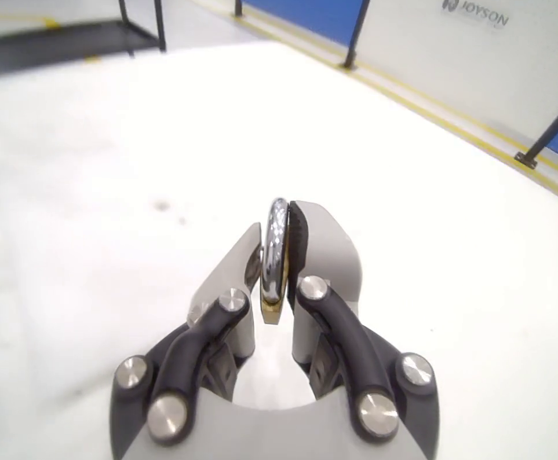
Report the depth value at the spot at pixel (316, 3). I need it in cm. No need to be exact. 226 centimetres or so.
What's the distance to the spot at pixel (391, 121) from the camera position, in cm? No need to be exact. 42 centimetres from the camera.
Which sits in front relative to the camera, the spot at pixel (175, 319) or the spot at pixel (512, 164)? The closer one is the spot at pixel (175, 319).
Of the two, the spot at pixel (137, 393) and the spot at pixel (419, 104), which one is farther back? The more distant is the spot at pixel (419, 104).
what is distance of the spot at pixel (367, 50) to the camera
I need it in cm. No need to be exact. 216 centimetres, roughly.
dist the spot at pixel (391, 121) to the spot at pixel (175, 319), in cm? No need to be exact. Around 40 centimetres, point to point.
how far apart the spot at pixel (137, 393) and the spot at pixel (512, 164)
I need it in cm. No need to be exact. Approximately 216 centimetres.
